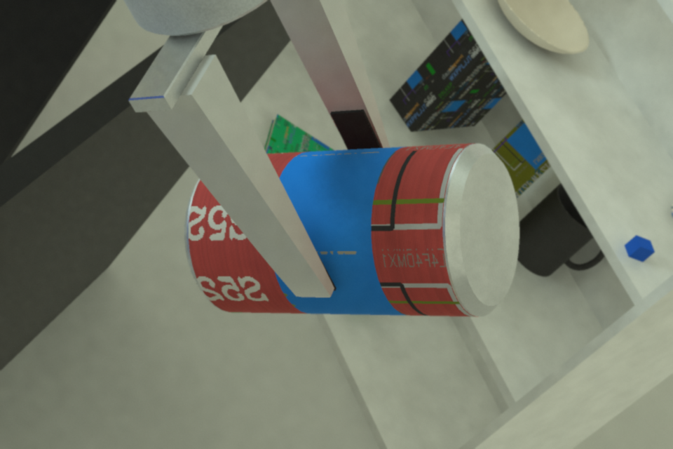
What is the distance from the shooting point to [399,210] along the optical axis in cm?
49.3

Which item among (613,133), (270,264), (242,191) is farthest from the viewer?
(613,133)

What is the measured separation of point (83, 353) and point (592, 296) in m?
0.770

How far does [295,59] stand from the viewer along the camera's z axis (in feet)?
7.995

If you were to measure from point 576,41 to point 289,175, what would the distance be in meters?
1.475

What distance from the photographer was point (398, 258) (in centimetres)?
49.4

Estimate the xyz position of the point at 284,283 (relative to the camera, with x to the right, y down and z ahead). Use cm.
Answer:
(-2.0, 2.2, 51.1)

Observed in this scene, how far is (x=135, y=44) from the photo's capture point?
7.247 feet

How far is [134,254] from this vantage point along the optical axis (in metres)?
1.903

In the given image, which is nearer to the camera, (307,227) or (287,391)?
(307,227)

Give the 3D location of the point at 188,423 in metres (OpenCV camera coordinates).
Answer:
(-0.195, 0.261, 1.765)

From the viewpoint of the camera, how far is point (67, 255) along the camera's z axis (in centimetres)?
129.3

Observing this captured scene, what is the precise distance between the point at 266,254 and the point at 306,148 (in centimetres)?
176.6

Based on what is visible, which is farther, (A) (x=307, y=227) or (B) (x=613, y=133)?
(B) (x=613, y=133)

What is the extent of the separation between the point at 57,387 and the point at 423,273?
125.7cm

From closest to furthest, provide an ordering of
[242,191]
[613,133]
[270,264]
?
[242,191], [270,264], [613,133]

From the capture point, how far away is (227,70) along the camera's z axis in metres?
1.260

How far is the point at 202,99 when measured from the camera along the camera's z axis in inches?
17.02

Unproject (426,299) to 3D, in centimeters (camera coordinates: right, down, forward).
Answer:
(3.4, 2.8, 50.0)

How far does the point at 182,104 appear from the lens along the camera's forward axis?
0.433 m

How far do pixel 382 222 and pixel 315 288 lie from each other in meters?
0.037

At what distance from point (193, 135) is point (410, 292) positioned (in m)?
0.108

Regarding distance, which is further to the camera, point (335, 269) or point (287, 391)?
point (287, 391)
